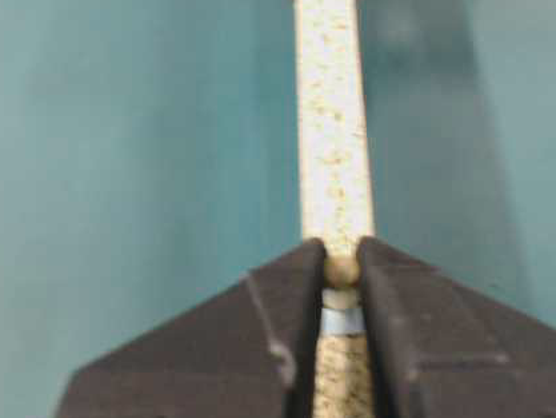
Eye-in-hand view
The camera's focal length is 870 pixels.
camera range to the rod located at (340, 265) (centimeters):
15.8
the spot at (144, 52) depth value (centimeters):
29.9
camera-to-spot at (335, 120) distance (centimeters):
16.8
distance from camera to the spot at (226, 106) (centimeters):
28.0
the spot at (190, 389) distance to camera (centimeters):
7.9
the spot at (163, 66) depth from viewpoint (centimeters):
29.4
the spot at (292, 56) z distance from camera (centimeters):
28.5
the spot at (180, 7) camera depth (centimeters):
30.7
